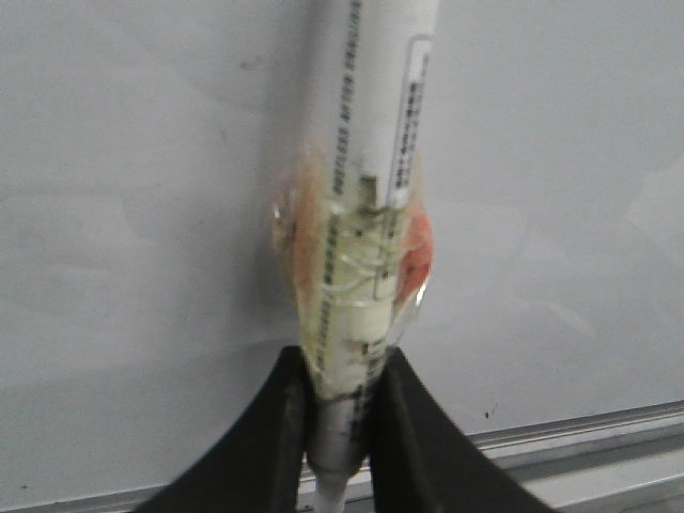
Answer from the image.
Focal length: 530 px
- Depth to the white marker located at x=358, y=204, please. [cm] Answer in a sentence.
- The range from the camera to the white marker located at x=358, y=204 is 8.9 cm.
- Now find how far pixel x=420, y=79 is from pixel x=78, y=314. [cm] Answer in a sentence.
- Pixel x=78, y=314 and pixel x=420, y=79 sit about 9.0 cm from each other.
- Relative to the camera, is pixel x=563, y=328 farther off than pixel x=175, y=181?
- yes
